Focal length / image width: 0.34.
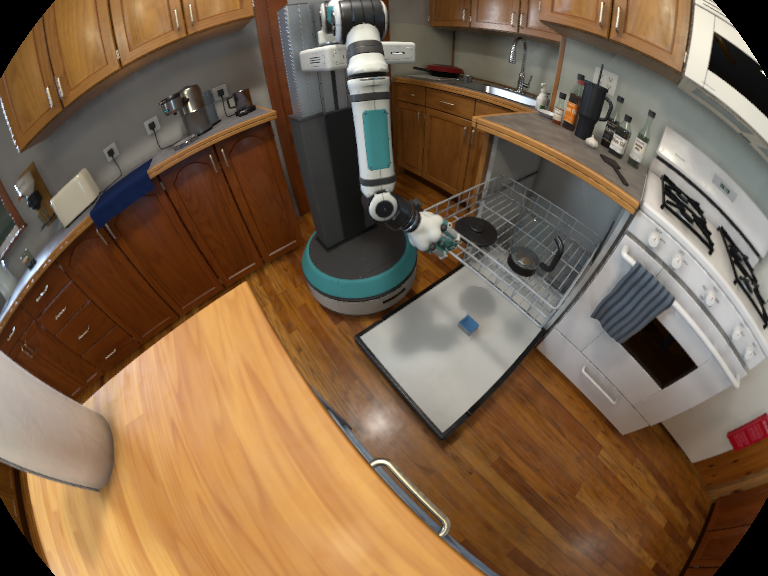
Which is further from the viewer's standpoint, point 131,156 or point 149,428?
point 131,156

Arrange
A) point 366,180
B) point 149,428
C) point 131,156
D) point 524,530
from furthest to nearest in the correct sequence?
point 131,156 → point 524,530 → point 366,180 → point 149,428

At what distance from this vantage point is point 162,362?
24.4 cm

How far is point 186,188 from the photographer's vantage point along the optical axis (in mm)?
955

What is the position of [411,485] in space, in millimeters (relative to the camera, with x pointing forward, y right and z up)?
(245, 32, -229)

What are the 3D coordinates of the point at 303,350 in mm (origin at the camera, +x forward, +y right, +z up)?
(1227, -395, -306)

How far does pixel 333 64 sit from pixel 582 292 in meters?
1.13

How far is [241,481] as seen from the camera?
17.3cm

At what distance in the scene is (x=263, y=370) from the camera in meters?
0.25

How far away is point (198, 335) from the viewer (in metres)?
0.27

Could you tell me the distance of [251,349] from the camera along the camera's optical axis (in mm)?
260

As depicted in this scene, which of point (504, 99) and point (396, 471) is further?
point (504, 99)

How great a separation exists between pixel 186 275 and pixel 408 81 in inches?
75.42

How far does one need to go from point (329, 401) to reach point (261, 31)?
1.96m

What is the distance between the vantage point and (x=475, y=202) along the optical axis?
37.55 inches

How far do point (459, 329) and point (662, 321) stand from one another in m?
0.83

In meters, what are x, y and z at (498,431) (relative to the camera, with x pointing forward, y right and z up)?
(0.947, 0.494, -0.619)

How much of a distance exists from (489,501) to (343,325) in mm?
1076

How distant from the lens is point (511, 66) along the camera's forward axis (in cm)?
132.1

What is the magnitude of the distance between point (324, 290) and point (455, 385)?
0.71 m

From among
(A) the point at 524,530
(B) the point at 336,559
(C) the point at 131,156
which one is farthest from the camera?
(C) the point at 131,156

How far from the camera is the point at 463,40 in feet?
4.71

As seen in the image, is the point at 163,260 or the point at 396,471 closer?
the point at 396,471
